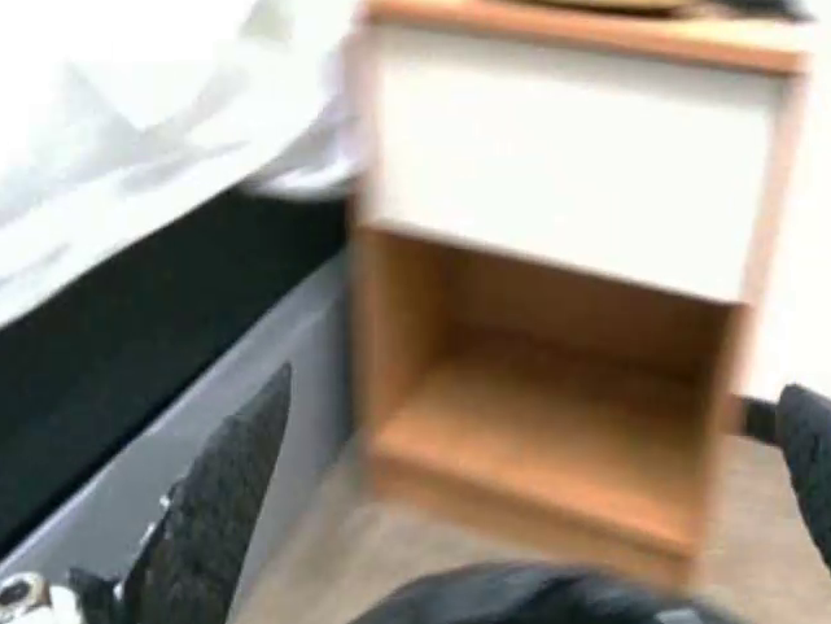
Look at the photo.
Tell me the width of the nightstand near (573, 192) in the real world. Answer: 39.4 cm.
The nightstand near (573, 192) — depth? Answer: 56.9 cm.
